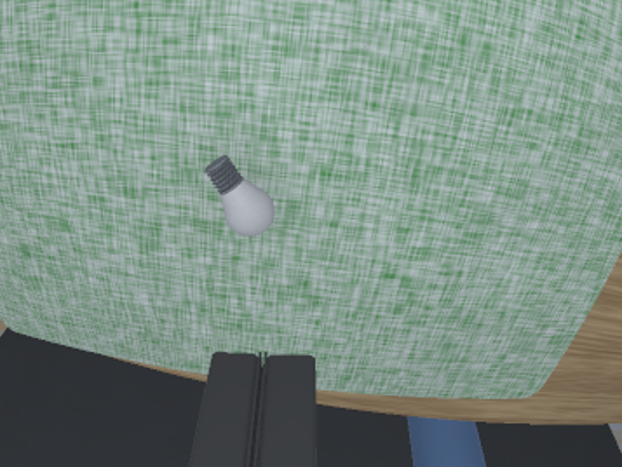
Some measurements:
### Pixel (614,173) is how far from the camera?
About 202 millimetres.

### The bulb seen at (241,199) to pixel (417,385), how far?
About 192 millimetres.

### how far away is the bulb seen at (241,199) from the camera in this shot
About 196 millimetres.

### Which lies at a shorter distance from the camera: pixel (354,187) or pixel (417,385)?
Pixel (354,187).

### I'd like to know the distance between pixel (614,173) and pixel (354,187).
About 153 millimetres.

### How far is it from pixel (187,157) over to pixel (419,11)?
About 132 millimetres.

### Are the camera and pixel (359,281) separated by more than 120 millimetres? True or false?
True.

